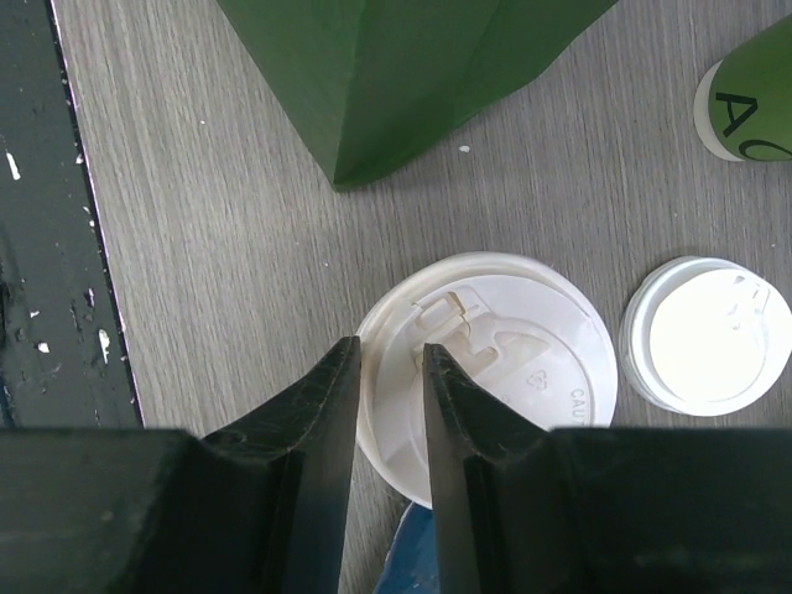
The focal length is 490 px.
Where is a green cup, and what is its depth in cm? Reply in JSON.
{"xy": [744, 95], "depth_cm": 23.9}
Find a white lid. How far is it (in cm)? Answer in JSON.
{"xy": [705, 340], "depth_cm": 26.3}
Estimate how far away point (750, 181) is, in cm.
28.8
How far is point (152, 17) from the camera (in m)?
0.23
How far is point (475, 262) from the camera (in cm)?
15.0
